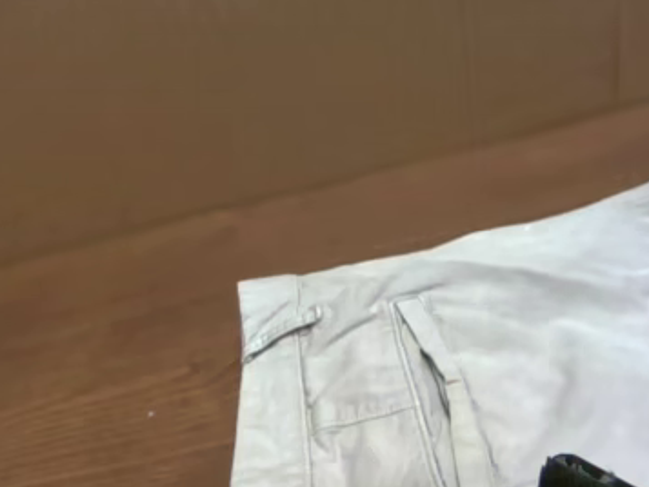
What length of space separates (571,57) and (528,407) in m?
0.42

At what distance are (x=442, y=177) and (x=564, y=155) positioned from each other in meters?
0.11

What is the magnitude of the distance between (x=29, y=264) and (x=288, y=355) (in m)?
0.38

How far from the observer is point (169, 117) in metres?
0.59

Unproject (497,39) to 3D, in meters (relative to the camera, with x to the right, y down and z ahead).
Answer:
(0.161, -0.193, 0.586)

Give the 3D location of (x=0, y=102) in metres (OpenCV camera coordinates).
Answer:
(-0.325, -0.142, 0.565)

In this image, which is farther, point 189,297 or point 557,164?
point 557,164

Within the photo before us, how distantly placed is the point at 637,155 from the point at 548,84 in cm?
11.8

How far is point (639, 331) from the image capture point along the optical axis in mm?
340

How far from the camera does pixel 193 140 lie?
59.9cm

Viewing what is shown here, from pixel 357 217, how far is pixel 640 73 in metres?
0.32

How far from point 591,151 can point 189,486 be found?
45.9 cm

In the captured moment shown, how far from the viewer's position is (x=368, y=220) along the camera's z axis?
0.54 metres

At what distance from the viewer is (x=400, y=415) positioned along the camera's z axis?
316 mm

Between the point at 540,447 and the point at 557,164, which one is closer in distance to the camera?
the point at 540,447

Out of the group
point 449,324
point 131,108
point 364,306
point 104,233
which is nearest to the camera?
point 449,324

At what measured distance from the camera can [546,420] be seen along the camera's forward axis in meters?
0.30

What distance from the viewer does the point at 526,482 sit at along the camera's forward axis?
0.27m

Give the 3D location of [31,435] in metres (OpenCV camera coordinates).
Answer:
(-0.195, 0.128, 0.368)

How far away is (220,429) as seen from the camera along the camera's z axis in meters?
0.34

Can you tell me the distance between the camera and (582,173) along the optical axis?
20.93 inches

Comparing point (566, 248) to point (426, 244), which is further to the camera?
point (426, 244)

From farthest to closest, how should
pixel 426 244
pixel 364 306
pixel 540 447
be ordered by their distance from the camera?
pixel 426 244 → pixel 364 306 → pixel 540 447
